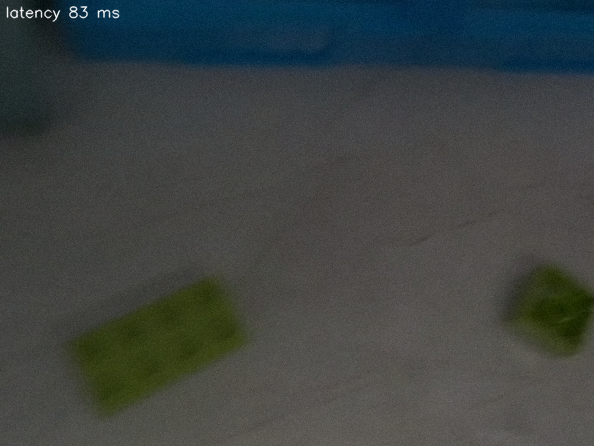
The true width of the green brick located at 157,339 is 3 centimeters.
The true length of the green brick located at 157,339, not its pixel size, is 6 centimeters.
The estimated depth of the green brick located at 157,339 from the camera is 27 centimeters.
